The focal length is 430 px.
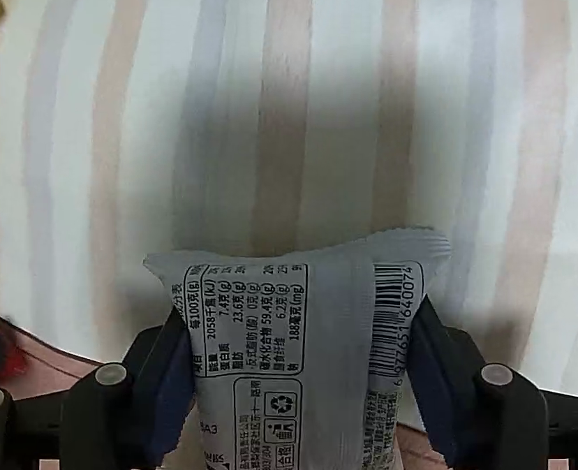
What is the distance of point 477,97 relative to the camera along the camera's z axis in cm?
12.6

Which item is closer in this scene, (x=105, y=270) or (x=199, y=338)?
(x=199, y=338)

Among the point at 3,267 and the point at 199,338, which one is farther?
the point at 3,267

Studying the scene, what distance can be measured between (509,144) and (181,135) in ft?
0.383

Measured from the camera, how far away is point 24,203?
0.181 metres

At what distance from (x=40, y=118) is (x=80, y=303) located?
8.8 cm

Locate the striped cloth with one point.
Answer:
(515, 91)

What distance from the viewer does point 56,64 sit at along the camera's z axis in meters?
0.167

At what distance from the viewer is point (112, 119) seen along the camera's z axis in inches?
6.44

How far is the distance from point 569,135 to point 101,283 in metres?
0.189

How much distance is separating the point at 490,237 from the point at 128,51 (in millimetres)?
155

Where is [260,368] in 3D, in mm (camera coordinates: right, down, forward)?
(-8, 38, 117)

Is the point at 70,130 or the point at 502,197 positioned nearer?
the point at 502,197

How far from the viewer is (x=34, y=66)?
0.171 meters

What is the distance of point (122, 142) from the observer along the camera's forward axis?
0.163 metres

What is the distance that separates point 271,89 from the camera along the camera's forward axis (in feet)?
0.471

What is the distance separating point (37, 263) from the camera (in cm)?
18.1

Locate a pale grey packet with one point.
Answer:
(299, 370)

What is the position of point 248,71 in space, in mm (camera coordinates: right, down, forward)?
(-15, -58, 145)
